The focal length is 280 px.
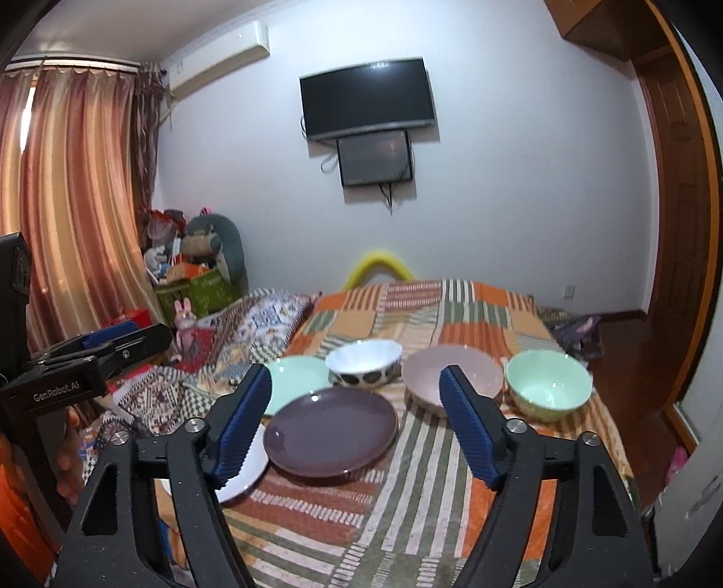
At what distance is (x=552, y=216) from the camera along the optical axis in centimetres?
136.0

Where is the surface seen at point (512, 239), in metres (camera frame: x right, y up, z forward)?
(0.889, 0.324, 1.464)

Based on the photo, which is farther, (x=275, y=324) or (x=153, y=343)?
(x=275, y=324)

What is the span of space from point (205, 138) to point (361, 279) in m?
1.52

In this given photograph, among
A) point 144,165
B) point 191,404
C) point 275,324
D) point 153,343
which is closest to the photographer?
point 153,343

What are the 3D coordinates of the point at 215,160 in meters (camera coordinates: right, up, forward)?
(-1.007, 0.941, 1.605)

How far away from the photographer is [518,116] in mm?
1198

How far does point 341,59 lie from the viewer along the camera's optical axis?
4.116ft

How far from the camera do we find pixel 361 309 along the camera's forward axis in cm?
88.6

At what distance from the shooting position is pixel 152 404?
62.5cm

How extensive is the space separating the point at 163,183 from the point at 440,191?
6.833 feet

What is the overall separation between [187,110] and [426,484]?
2.47 meters

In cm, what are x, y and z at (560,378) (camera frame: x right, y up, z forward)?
(32.3, -13.3, 35.3)

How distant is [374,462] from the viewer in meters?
0.30

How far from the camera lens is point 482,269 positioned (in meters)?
1.56

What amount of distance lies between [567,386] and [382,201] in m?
1.39

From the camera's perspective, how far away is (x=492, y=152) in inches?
51.82

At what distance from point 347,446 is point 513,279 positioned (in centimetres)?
156.5

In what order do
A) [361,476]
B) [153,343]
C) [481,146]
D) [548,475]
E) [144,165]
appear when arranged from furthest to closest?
[144,165] → [481,146] → [361,476] → [153,343] → [548,475]

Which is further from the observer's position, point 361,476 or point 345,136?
point 345,136

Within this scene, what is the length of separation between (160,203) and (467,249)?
2316mm

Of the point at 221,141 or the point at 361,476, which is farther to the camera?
the point at 221,141

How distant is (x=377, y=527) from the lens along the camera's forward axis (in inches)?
8.34
